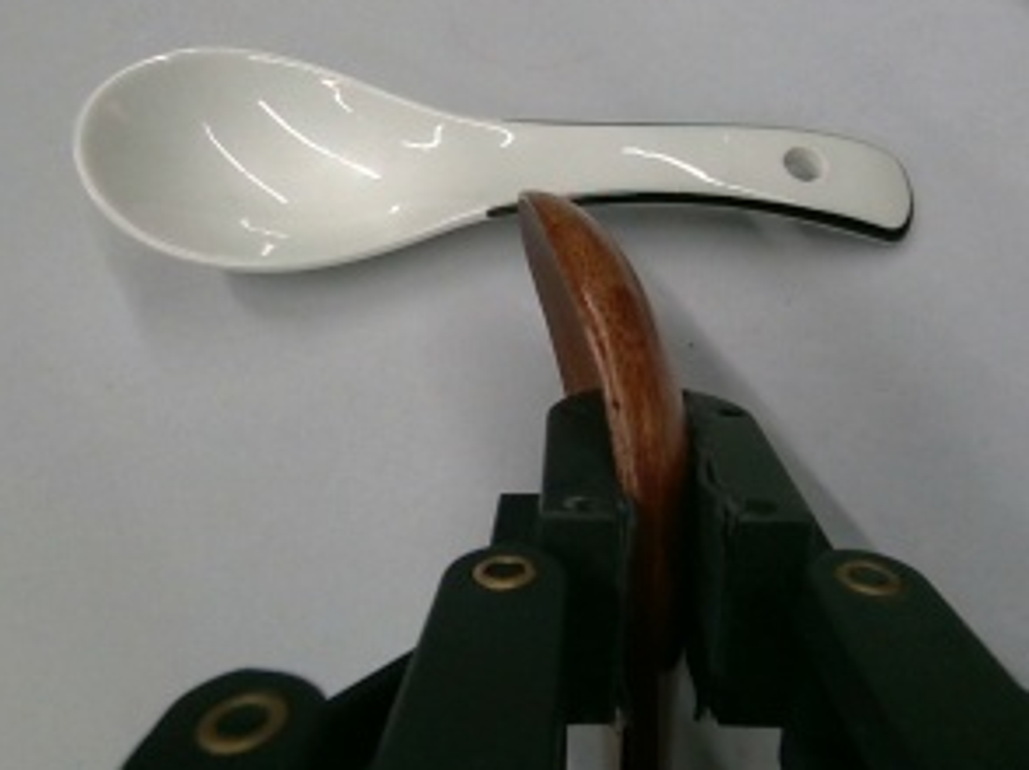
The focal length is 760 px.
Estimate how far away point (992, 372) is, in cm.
11.3
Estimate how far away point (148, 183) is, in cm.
12.1
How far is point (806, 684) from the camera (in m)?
0.068
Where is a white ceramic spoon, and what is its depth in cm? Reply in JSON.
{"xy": [348, 148], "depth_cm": 12.8}
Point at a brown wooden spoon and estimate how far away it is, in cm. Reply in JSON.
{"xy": [596, 306], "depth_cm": 8.7}
